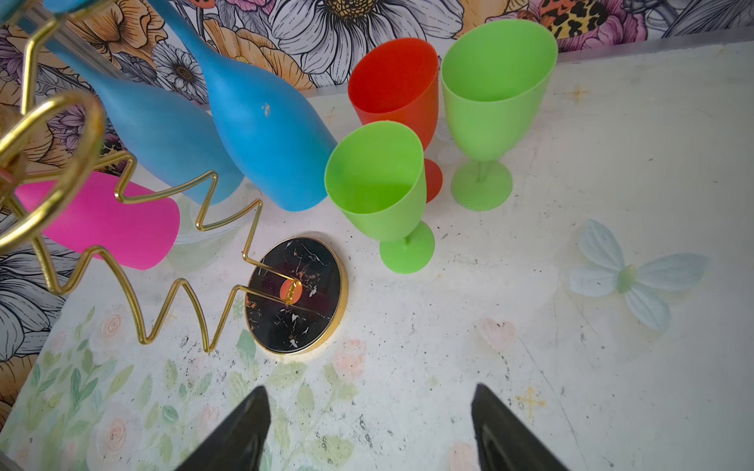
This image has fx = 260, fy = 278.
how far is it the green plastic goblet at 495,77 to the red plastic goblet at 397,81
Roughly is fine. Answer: roughly 0.09 m
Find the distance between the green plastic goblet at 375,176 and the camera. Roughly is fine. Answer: About 0.27 m.
